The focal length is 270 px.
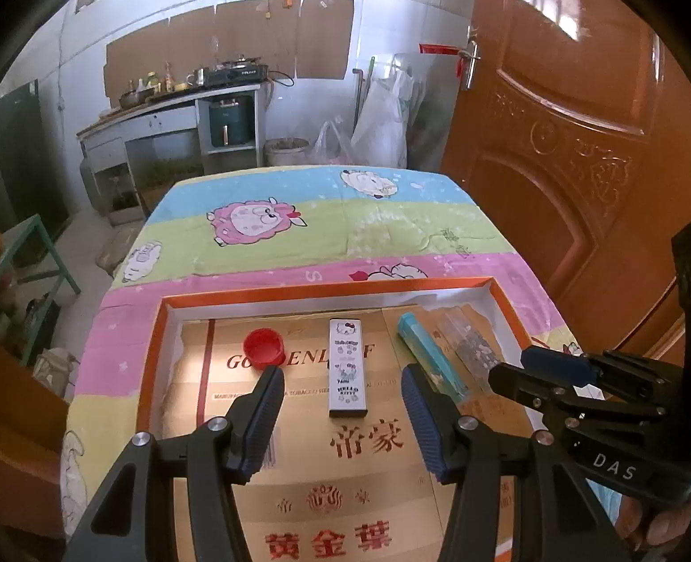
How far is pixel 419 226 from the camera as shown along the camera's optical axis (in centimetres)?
35.0

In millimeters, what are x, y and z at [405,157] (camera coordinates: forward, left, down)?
(1279, -304, -637)

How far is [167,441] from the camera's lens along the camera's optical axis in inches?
2.53

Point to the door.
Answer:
(570,135)

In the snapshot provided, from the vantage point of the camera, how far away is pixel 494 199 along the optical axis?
0.676m

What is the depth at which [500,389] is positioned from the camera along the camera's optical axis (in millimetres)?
129

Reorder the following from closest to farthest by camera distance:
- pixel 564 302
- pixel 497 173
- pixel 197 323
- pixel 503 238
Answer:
pixel 197 323, pixel 503 238, pixel 564 302, pixel 497 173

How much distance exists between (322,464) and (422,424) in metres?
0.095

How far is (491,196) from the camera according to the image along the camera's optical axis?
689 mm

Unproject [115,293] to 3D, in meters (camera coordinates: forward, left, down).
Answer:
(0.223, 0.254, 0.008)

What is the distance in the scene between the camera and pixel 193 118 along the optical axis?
109.4cm

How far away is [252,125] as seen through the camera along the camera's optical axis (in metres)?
1.301

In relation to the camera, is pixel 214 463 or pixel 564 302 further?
pixel 564 302

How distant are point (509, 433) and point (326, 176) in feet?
1.409

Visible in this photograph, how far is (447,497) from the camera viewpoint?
0.423 feet

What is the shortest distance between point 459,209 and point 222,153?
1.448 m

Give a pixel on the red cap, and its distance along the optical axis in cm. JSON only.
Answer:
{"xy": [264, 346], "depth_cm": 19.5}

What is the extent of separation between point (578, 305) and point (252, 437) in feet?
2.097

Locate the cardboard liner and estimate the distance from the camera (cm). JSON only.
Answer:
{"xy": [241, 384], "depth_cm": 17.6}

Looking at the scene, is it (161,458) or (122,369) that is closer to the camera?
(161,458)
